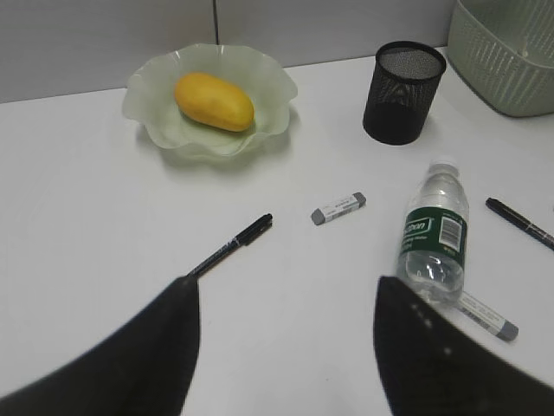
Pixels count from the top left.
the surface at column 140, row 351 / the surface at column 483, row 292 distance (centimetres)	42
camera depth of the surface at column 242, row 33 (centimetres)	61
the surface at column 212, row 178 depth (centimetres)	52
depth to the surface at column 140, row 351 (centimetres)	8
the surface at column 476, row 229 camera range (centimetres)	48
